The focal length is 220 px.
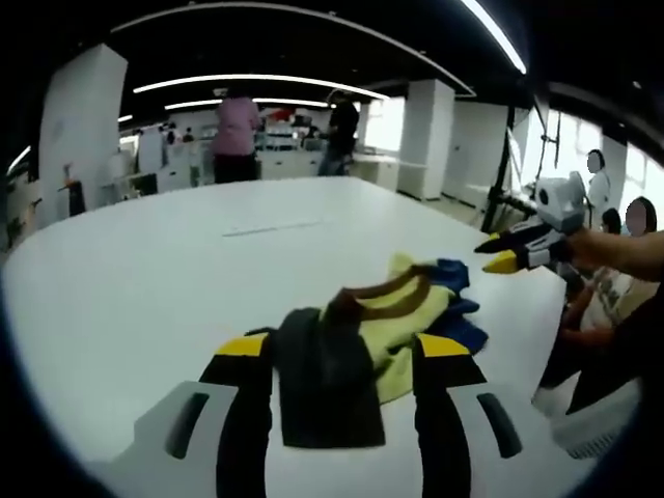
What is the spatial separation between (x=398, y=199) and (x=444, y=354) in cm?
84.5

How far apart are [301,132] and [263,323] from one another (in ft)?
18.39

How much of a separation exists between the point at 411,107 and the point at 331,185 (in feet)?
14.24

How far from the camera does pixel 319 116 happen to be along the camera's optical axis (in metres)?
5.63

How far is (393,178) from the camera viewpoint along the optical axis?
10.676 feet

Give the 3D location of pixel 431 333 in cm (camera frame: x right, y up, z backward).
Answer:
(11.3, -11.3, -24.6)

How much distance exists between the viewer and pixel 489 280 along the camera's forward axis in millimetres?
368

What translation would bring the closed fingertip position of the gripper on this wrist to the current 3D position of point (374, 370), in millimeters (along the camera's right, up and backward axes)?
(34, -71, -60)

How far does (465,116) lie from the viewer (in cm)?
388.6

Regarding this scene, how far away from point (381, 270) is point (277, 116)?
245.74 inches

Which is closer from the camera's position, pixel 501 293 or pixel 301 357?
pixel 301 357

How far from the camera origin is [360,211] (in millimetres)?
673

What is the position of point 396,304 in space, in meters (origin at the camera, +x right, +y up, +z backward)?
(0.068, -0.074, -0.257)

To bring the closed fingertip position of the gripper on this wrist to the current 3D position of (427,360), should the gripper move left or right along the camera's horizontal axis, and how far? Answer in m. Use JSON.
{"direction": "right", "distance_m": 0.039}

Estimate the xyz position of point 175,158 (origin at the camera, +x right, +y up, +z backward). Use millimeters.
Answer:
(-1714, 888, -1670)

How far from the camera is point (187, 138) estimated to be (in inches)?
179.68

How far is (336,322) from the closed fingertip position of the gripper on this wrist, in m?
0.11

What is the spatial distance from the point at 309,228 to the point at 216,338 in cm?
34.7

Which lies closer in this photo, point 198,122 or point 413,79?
point 413,79

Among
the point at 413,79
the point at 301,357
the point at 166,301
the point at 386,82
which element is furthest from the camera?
the point at 386,82

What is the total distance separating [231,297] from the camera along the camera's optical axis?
0.28 m

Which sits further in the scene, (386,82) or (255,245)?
(386,82)

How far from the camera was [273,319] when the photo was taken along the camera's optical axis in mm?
256

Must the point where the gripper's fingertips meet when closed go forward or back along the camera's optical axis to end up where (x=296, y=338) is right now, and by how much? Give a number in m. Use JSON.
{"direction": "forward", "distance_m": 0.067}

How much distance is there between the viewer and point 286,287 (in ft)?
1.03

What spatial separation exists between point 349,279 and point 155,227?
539mm

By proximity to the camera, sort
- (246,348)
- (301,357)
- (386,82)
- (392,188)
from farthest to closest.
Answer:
(386,82) > (392,188) > (301,357) > (246,348)
